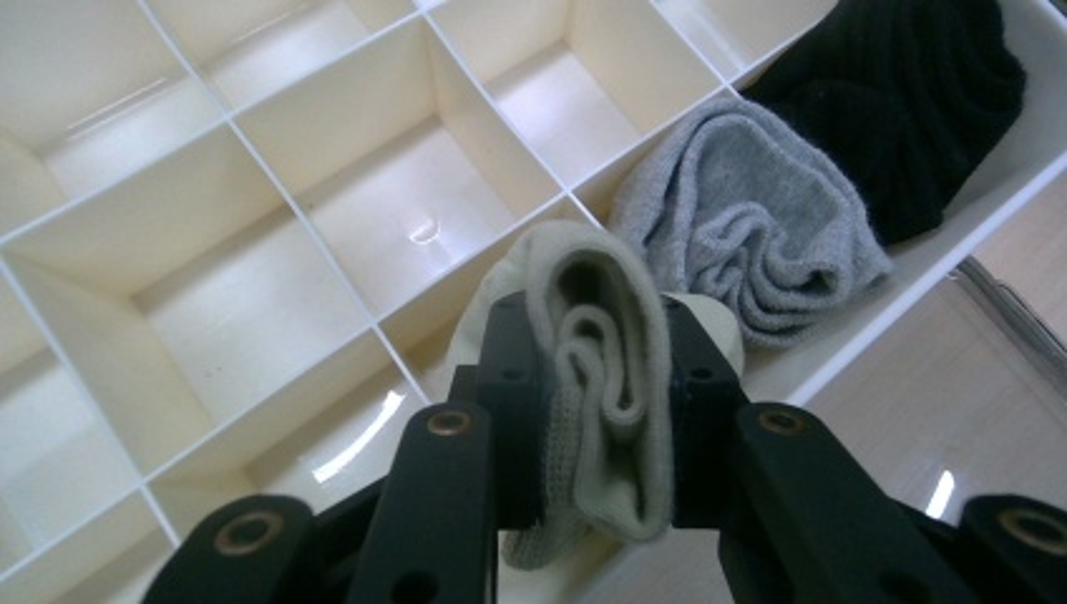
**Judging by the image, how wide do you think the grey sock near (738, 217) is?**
5.4 centimetres.

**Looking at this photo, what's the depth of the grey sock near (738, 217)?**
12.8 centimetres.

